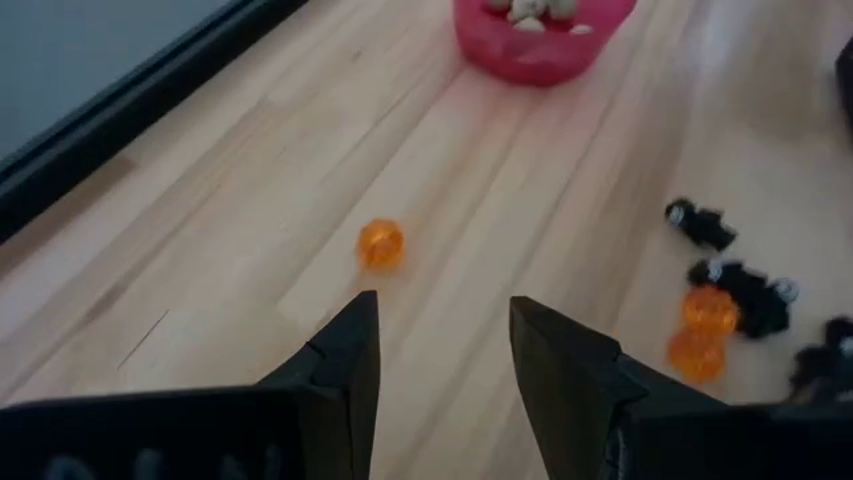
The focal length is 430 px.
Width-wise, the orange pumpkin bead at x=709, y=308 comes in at 2.7 cm.
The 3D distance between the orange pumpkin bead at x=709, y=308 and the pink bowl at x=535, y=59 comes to 17.0 cm.
